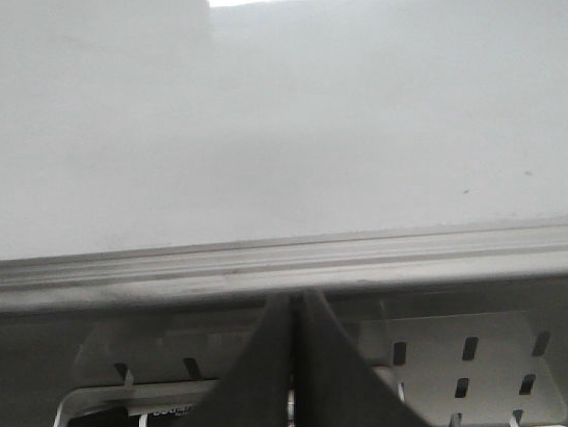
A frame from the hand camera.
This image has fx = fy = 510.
Distance (the surface at [306, 347], the surface at [466, 118])	12.7cm
relative depth the surface at [466, 118] wrt the surface at [306, 347]	9.4cm
the surface at [221, 77] depth from viewpoint	19.0cm
Euclidean distance the surface at [312, 203] to the surface at [199, 121]	5.2cm
